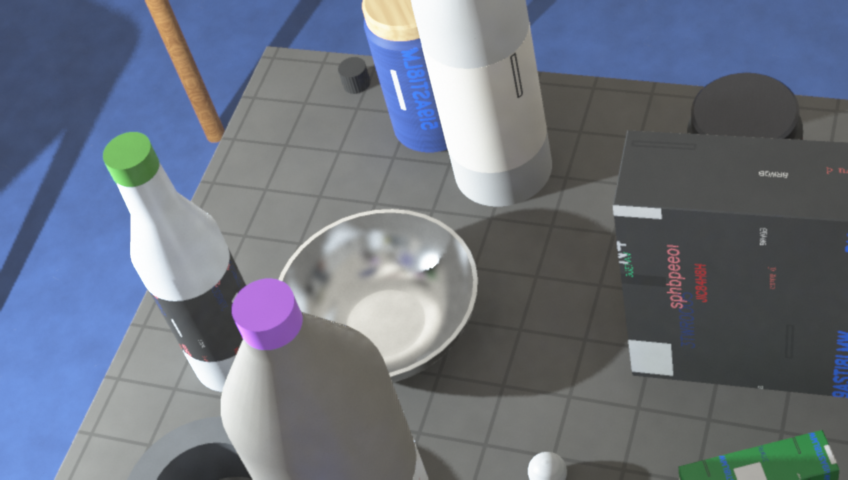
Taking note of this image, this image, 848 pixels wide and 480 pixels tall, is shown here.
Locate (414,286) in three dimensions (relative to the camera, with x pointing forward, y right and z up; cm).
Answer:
(102.8, -0.7, -3.4)

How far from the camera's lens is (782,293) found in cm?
83.9

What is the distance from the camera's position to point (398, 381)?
0.99 meters

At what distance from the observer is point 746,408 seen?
3.031 ft

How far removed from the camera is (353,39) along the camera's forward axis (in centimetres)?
209.0

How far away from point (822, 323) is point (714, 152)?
13.1 cm

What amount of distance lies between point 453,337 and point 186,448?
192 millimetres

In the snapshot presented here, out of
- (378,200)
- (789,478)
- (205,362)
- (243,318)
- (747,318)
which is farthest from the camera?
(378,200)

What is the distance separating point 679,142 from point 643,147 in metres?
0.02

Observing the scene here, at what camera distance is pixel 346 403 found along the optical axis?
2.239 ft

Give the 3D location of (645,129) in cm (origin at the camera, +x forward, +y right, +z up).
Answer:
(108.7, 17.2, 8.6)

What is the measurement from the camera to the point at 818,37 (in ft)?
6.32

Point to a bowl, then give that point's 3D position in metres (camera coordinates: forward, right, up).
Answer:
[389, 284], at (1.034, -0.025, -0.033)

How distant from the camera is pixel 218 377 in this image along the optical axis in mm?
991

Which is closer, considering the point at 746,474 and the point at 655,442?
the point at 746,474

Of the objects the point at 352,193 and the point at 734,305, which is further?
the point at 352,193

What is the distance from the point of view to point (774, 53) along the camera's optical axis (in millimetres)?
1922

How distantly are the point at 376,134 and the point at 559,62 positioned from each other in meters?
0.90
